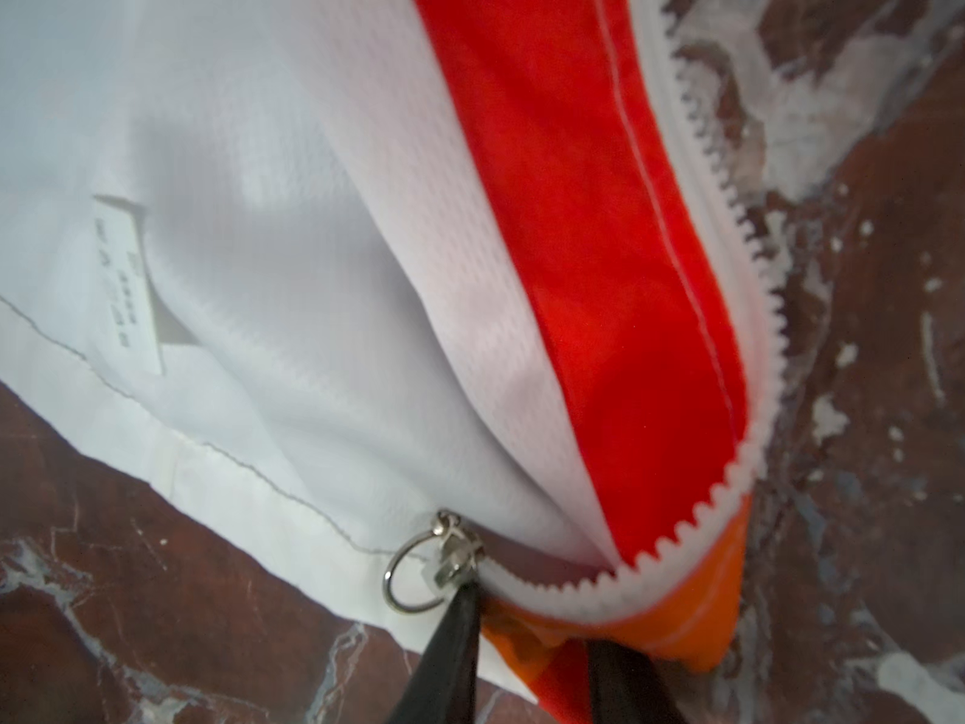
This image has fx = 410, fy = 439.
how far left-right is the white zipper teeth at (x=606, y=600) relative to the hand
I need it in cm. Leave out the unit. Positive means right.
1.5
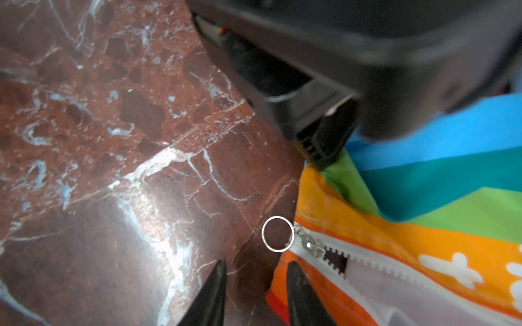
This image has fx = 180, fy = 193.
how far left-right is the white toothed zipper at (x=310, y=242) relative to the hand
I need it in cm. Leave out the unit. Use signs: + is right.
3.7
